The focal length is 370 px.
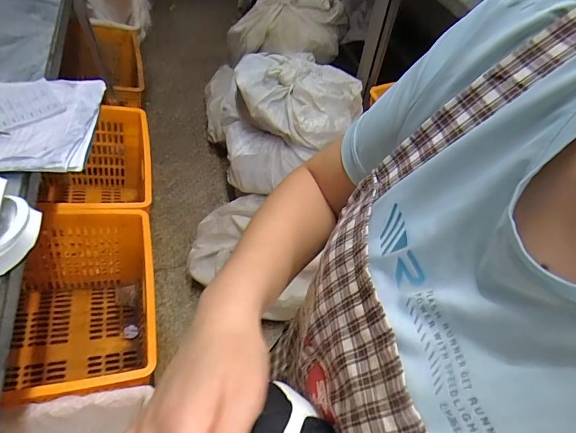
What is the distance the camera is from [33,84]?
0.610 meters

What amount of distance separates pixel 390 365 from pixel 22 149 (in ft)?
1.862

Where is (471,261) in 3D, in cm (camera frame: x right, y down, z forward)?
(9.8, 2.4, 19.7)

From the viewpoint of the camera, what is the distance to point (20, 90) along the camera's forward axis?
1.951 ft

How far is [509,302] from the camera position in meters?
0.174

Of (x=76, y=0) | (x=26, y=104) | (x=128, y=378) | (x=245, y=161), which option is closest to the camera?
(x=26, y=104)

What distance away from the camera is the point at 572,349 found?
0.478 feet

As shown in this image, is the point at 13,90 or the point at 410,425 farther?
the point at 13,90

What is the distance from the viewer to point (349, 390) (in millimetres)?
213

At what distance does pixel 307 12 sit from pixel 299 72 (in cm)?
56.7

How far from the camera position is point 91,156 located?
1417mm

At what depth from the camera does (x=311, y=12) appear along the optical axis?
1735 mm

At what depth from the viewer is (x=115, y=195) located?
5.279 ft

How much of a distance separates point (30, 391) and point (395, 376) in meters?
0.803

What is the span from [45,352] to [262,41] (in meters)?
1.643

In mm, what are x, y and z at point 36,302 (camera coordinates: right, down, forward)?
(-798, 272, 1168)

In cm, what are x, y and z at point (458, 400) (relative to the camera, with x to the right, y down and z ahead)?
(7.7, 8.3, 16.6)

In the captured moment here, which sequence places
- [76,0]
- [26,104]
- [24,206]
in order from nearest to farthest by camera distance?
[24,206], [26,104], [76,0]

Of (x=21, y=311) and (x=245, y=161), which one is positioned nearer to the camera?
(x=21, y=311)

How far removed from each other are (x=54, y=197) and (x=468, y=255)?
5.507 feet

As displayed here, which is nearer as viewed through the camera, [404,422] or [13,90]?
[404,422]

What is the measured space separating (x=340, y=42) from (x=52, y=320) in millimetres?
1888

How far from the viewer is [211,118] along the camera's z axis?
1.748m
